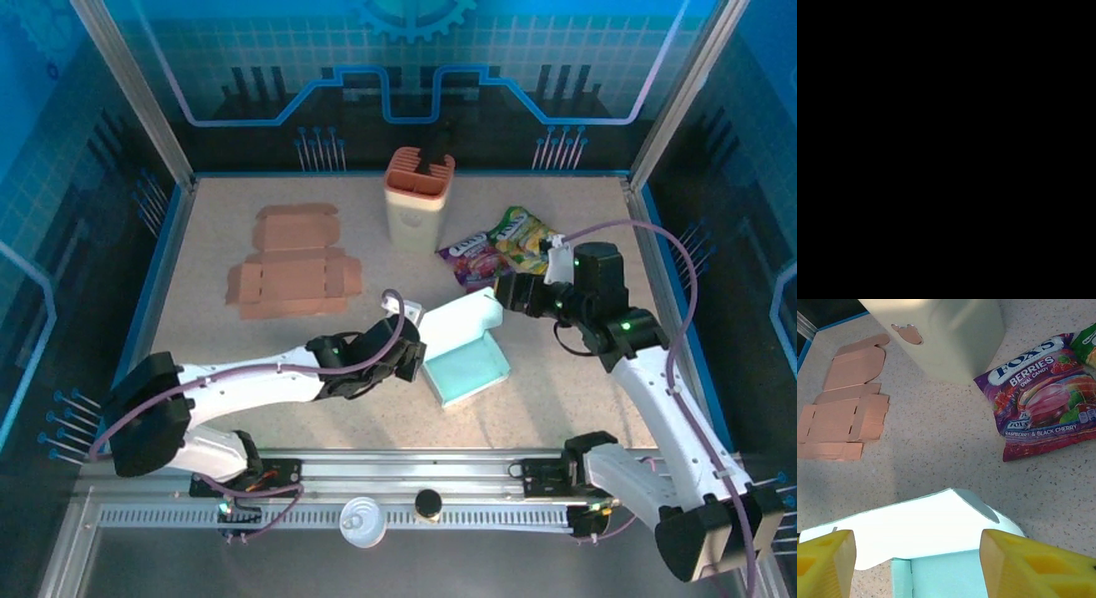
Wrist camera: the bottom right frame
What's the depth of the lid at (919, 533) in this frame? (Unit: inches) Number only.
8.7
